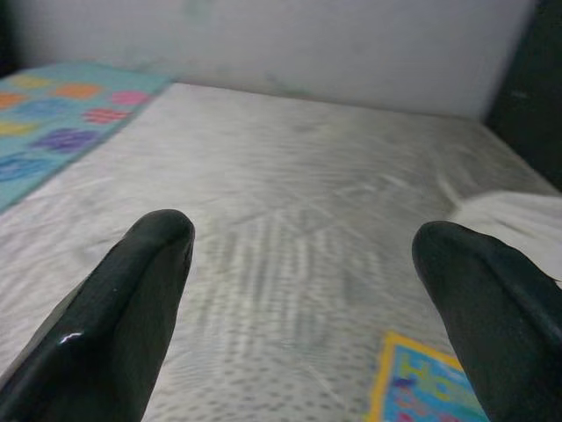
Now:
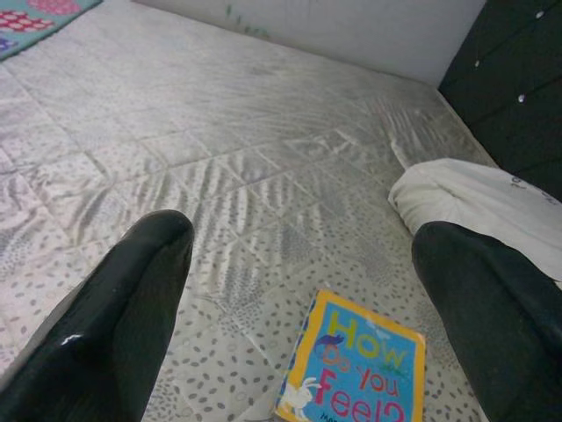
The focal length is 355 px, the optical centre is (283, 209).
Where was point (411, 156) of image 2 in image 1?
[463, 193]
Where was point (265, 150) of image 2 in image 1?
[318, 201]
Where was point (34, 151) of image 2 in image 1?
[121, 221]
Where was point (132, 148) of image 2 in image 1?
[199, 210]
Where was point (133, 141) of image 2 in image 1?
[200, 205]
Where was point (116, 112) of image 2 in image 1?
[184, 180]
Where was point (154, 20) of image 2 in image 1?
[208, 97]
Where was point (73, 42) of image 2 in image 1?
[145, 125]
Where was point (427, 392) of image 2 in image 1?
out of view
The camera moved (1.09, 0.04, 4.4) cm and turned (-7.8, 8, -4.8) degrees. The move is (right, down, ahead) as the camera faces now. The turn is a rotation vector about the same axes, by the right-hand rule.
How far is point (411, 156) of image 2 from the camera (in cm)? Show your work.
Match in image 1: (463, 193)
Lens distortion: small
Corrected for the turn = (463, 193) rotated by (7.8, -8, 4.8) degrees = (409, 159)
Disparity in y = 159 - 156 = 3 px, too small to triangulate
Estimated depth ≈ 95.9 cm
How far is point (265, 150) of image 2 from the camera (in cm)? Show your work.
Match in image 1: (318, 201)
Lens distortion: small
Corrected for the turn = (318, 201) rotated by (7.8, -8, 4.8) degrees = (271, 153)
Disparity in x = 271 - 265 = 6 px, too small to triangulate
Estimated depth ≈ 77.9 cm
